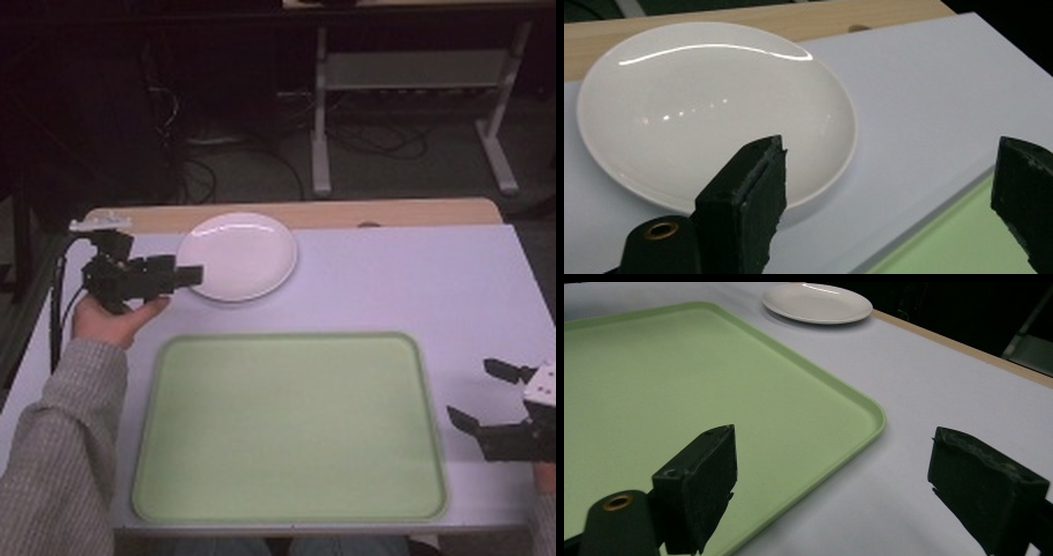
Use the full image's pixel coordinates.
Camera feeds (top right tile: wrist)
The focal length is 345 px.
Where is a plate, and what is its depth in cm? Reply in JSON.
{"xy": [715, 106], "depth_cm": 28.3}
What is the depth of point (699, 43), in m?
0.31
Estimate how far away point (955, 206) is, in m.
0.29
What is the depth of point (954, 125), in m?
0.39
